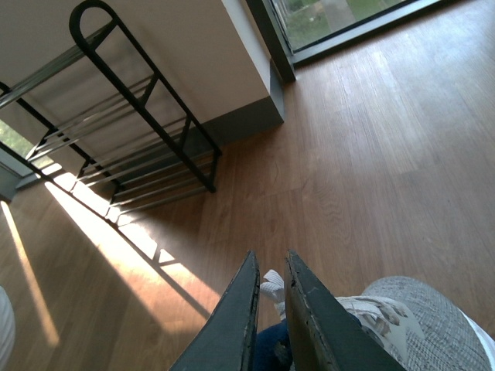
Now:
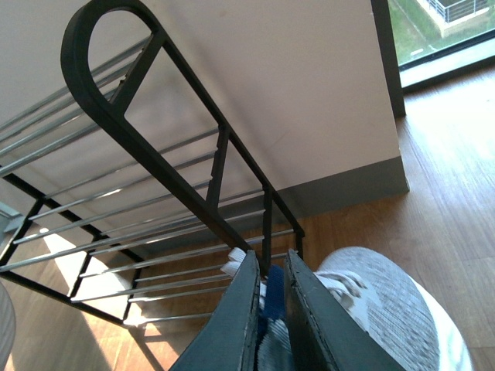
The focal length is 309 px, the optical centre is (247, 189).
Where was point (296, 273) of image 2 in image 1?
on the gripper
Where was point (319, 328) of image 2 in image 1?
on the gripper
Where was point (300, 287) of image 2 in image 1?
on the gripper
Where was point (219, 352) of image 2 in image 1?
on the gripper
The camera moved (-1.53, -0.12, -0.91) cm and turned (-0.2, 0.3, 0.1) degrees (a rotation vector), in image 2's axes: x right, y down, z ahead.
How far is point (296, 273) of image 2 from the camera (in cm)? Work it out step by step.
Match in image 1: it moves with the camera, so can't triangulate
Depth: about 8.5 cm
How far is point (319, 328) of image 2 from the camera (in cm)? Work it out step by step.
Match in image 1: it moves with the camera, so can't triangulate
Depth: about 6.7 cm
